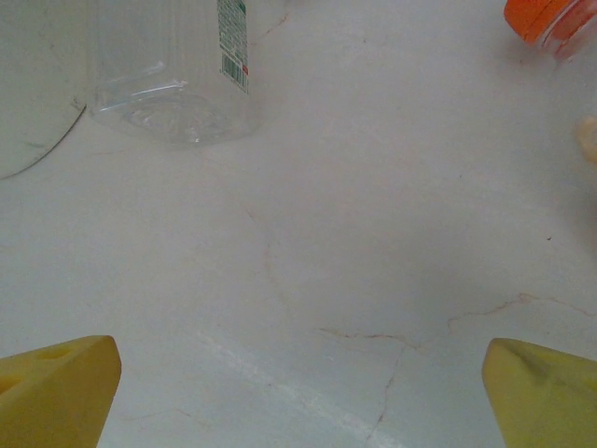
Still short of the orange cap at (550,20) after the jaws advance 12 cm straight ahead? Nope.
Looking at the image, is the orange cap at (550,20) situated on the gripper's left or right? right
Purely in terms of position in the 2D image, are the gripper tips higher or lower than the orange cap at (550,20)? Lower.
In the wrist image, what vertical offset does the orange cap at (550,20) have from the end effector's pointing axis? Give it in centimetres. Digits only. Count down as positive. -7.8
